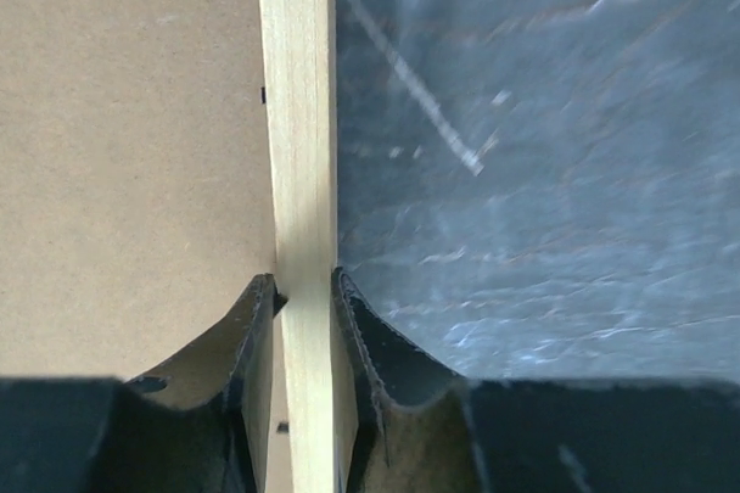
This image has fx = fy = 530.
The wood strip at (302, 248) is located 0.4in from the end effector's fingertips.
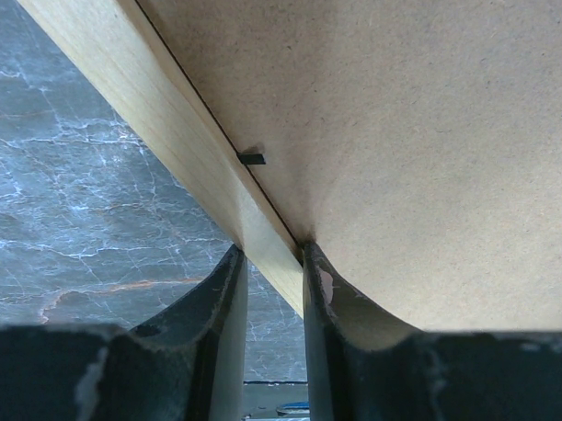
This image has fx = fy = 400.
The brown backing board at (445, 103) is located 3.1in from the end effector's fingertips.
